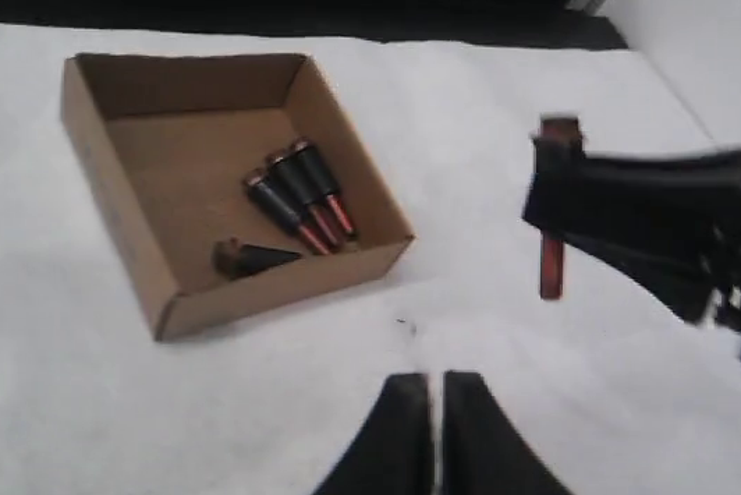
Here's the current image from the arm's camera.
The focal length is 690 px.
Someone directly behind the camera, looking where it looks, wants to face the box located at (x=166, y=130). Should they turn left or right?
Left.

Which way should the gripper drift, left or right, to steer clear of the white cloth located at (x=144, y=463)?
Right.

